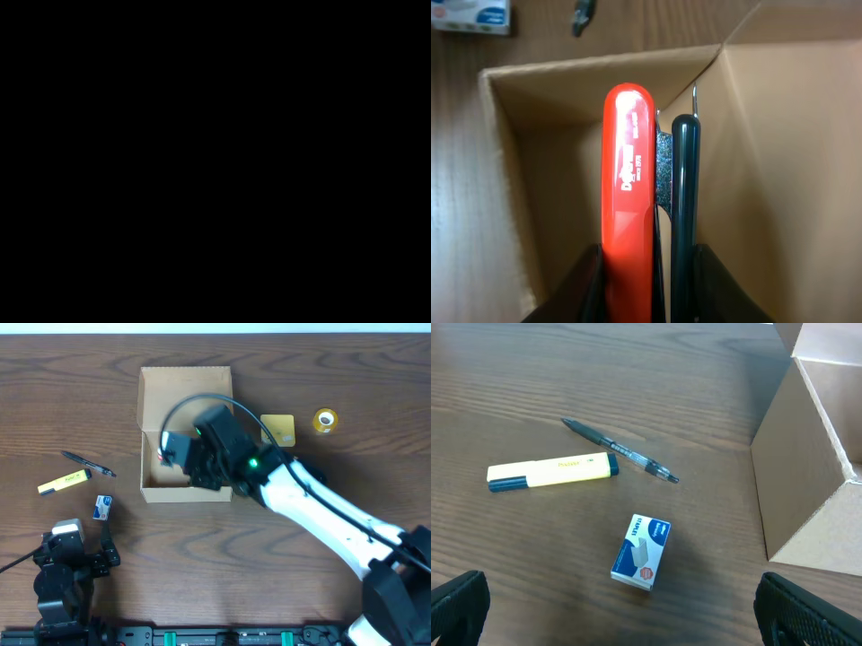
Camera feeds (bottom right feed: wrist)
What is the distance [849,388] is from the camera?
25.9cm

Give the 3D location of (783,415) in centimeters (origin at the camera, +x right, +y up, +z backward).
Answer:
(11.1, 5.7, -24.8)

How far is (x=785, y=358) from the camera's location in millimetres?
451

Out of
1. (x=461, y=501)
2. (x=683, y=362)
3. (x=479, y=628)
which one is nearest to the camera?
(x=479, y=628)

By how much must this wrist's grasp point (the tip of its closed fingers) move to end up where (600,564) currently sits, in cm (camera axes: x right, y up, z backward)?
(-2.6, -2.8, -12.6)

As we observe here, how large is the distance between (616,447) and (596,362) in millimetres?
178

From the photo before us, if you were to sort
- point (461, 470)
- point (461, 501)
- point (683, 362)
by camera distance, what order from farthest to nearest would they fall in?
point (683, 362) → point (461, 470) → point (461, 501)

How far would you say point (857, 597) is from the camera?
22.6 cm

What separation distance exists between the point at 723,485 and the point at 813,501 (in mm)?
102

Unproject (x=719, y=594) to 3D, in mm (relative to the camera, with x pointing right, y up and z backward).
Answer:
(52, -80, -217)

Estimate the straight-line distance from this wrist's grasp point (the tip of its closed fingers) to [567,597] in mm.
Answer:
126

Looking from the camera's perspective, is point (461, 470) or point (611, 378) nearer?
point (461, 470)

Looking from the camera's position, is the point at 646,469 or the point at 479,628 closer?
the point at 479,628

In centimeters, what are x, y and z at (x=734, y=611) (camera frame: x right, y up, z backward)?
(6.1, -8.9, -21.0)

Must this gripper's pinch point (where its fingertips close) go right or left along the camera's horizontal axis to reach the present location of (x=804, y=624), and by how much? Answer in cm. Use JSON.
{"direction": "right", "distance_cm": 4.9}

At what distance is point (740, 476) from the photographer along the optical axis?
0.291 meters

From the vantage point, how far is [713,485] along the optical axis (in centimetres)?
28.1

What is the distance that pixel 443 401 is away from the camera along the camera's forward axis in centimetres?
32.3

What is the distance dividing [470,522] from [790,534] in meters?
0.245

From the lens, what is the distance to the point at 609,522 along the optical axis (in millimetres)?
244

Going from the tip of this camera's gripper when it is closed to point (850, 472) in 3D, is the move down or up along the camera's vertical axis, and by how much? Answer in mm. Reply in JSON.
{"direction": "up", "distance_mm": 40}

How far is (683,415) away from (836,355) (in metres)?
0.148

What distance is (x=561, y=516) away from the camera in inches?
9.54

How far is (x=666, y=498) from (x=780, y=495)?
0.297 ft

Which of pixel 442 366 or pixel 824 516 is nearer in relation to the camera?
pixel 824 516

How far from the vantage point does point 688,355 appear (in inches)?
17.07

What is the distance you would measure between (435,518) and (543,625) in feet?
0.439
